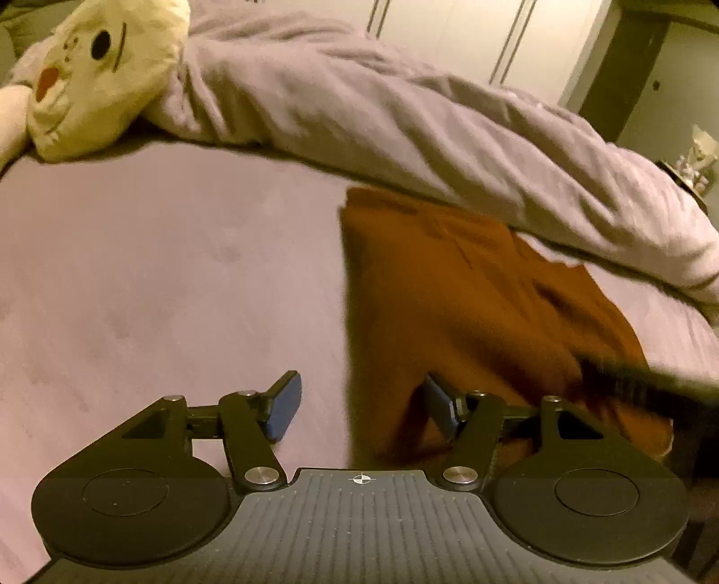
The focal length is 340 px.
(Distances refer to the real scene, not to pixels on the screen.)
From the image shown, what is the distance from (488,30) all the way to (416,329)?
83.78 inches

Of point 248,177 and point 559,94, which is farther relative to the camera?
point 559,94

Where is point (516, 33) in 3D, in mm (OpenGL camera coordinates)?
(920, 1561, -1370)

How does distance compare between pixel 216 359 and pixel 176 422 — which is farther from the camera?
pixel 216 359

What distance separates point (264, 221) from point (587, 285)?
0.362 metres

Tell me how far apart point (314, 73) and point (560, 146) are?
346 millimetres

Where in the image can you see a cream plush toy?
(99, 72)

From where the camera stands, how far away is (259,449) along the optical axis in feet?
0.229

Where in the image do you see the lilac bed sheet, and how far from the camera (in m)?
(157, 269), 0.235 m

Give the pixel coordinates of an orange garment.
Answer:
[472, 306]

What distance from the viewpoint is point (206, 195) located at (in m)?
0.312

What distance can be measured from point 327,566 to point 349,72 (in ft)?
1.501

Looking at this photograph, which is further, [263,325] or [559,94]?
[559,94]

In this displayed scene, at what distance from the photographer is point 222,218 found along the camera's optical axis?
0.965 ft

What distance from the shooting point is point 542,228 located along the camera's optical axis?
393 millimetres

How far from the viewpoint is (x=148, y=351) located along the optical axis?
0.190 m

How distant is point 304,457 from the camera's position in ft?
0.578

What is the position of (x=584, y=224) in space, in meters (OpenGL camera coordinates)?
(0.309, 0.099, -0.383)

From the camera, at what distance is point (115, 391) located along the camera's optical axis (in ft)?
0.538

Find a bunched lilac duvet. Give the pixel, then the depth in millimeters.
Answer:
(404, 112), 358 millimeters

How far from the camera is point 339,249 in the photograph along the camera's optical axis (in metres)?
0.304
